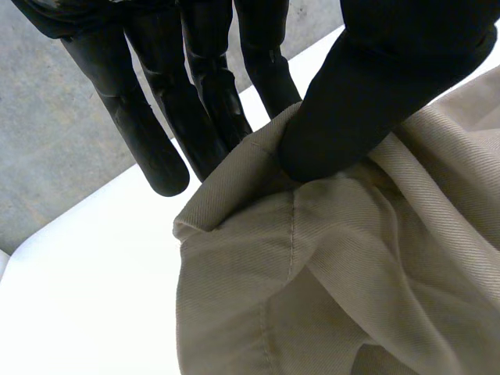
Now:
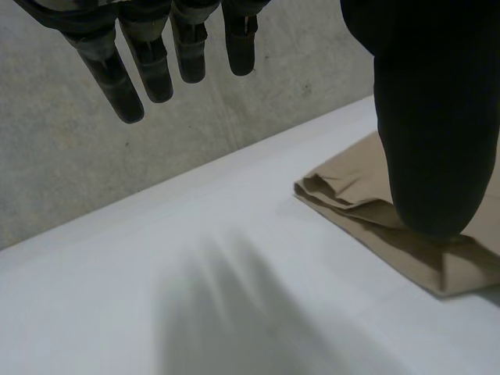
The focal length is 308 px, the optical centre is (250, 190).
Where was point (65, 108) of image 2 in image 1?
[56, 81]
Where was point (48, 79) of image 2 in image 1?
[28, 50]
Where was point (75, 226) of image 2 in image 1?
[101, 199]
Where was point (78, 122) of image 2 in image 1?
[73, 93]
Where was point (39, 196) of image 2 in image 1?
[56, 175]
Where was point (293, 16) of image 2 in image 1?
out of view
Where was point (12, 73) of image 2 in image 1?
out of view
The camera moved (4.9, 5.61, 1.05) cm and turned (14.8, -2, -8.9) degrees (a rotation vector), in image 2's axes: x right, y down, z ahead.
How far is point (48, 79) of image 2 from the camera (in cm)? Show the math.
Same point in image 1: (28, 50)
Lens distortion: small
With the camera's turn undone = (28, 50) rotated by (-14.8, 2, 8.9) degrees = (78, 112)
Shift in y = 112 − 79 = 33 px
Pixels from centre = 112 − 190 = -78 px
Depth = (focal length × move down − pixels from centre × move ahead) ÷ shift = (308 × 5.61 − (-78) × 1.05) ÷ 33 = (1727.88 − (-81.9)) ÷ 33 = 1809.78 ÷ 33 = 54.8 cm
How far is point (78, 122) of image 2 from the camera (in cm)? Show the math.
Same point in image 1: (73, 93)
Lens distortion: small
With the camera's turn undone = (73, 93) rotated by (-14.8, 2, 8.9) degrees = (106, 153)
Shift in y = 153 − 122 = 31 px
Pixels from centre = 153 − 190 = -37 px
Depth = (focal length × move down − pixels from centre × move ahead) ÷ shift = (308 × 5.61 − (-37) × 1.05) ÷ 31 = (1727.88 − (-38.85)) ÷ 31 = 1766.73 ÷ 31 = 57.0 cm
